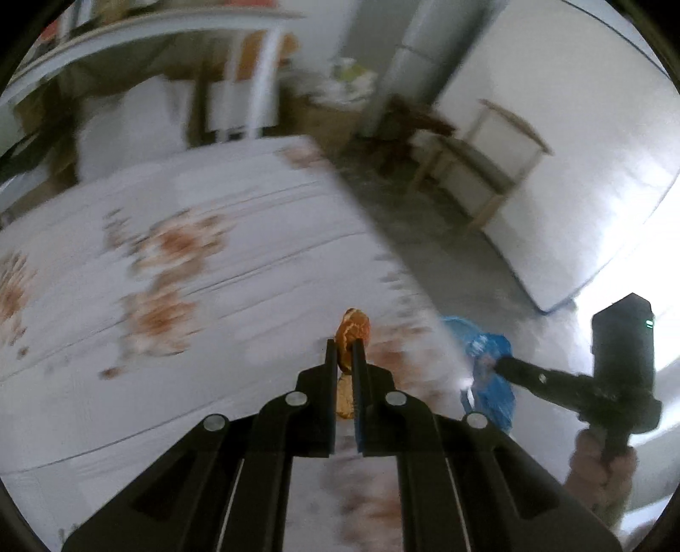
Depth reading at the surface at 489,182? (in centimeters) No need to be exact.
88 cm.
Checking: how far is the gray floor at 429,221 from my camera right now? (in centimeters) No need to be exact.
126 cm.
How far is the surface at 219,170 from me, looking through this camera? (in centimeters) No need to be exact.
31 cm.
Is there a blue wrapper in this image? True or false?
True.
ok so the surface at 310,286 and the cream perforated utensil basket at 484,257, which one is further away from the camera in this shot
I can't see the cream perforated utensil basket here.
